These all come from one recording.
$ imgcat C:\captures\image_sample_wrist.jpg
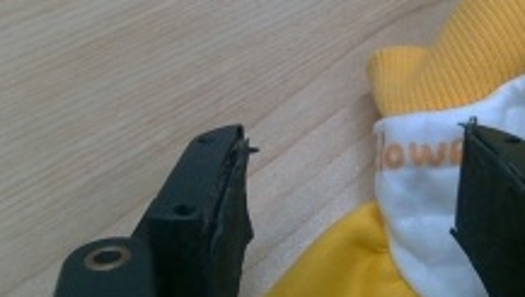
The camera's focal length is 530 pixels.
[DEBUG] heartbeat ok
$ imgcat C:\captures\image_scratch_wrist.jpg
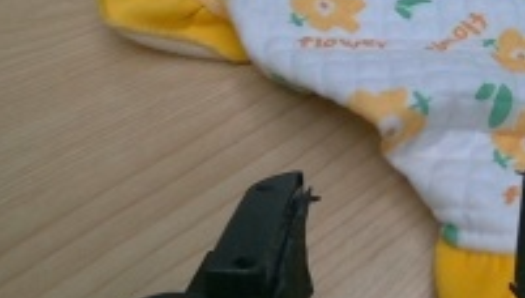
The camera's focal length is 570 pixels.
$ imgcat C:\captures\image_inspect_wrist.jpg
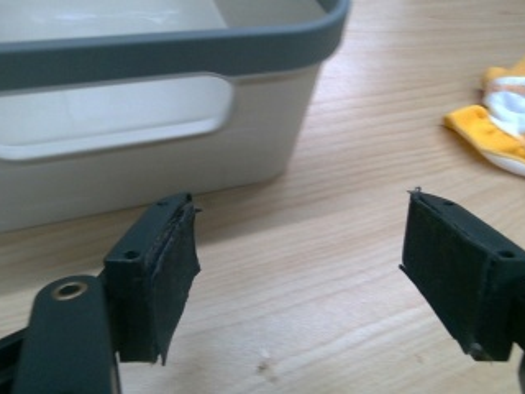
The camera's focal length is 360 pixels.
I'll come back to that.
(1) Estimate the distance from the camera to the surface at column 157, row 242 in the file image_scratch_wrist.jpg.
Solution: 18.4 centimetres
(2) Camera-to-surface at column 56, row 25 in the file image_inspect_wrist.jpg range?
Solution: 26.7 centimetres
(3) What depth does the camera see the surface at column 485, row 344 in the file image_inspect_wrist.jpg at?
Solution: 7.2 centimetres
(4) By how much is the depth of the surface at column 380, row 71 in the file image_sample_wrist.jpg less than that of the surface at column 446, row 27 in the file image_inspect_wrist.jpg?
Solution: 20.7 centimetres
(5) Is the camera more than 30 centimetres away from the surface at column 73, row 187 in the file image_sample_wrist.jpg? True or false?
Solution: false
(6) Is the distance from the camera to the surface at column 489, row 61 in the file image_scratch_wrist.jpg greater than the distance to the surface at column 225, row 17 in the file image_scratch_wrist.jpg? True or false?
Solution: false
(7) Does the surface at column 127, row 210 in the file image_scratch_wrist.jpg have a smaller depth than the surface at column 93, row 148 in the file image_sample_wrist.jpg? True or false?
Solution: false
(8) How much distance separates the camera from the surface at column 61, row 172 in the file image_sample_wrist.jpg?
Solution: 14.2 centimetres
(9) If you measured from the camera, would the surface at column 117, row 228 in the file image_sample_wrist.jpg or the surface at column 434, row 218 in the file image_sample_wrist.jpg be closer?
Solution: the surface at column 434, row 218 in the file image_sample_wrist.jpg
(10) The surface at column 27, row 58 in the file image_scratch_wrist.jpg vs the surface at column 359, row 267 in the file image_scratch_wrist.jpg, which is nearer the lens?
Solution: the surface at column 359, row 267 in the file image_scratch_wrist.jpg
